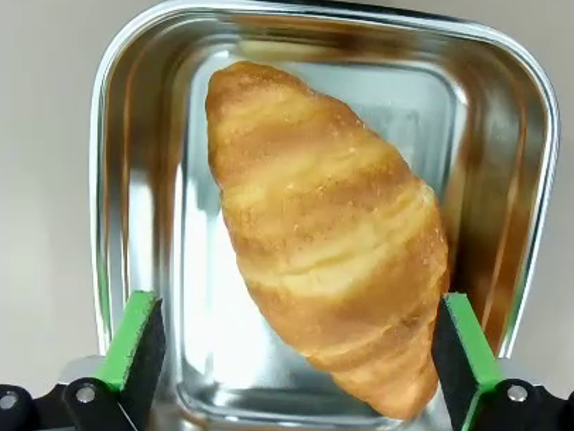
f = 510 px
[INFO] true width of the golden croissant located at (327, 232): 0.06 meters
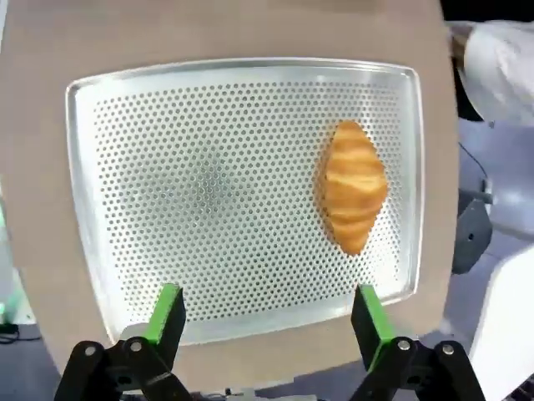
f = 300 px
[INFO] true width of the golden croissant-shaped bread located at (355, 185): 0.07 meters
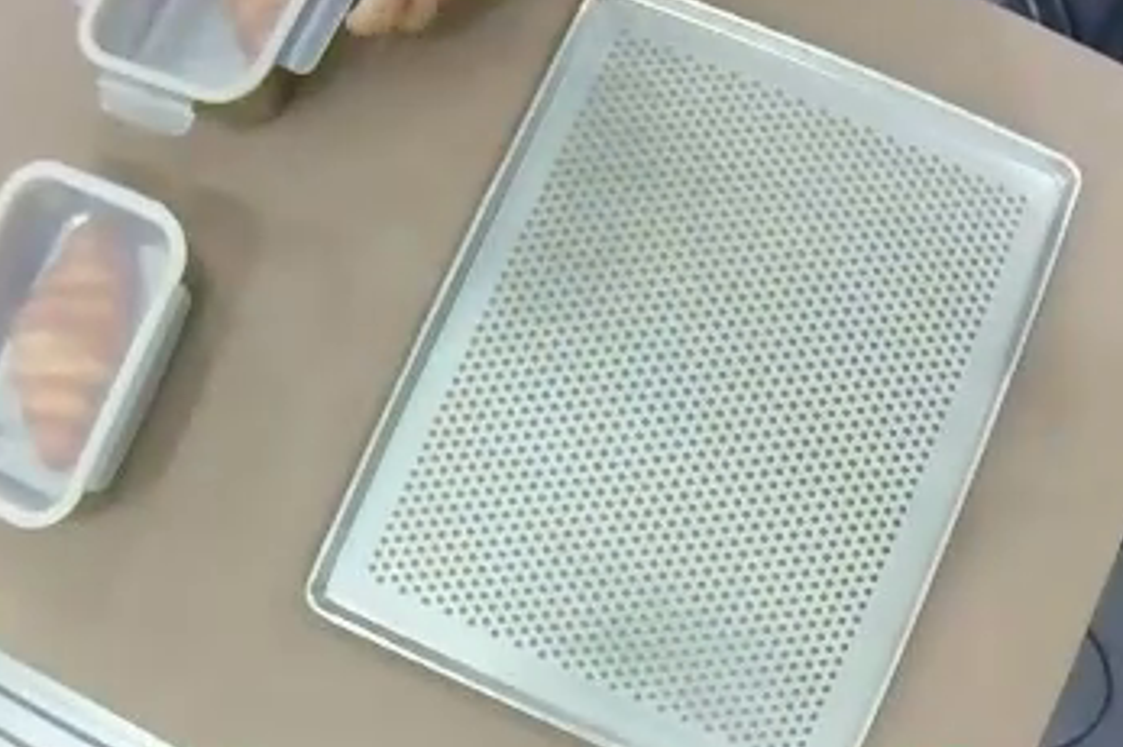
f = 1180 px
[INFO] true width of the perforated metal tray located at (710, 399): 0.31 meters
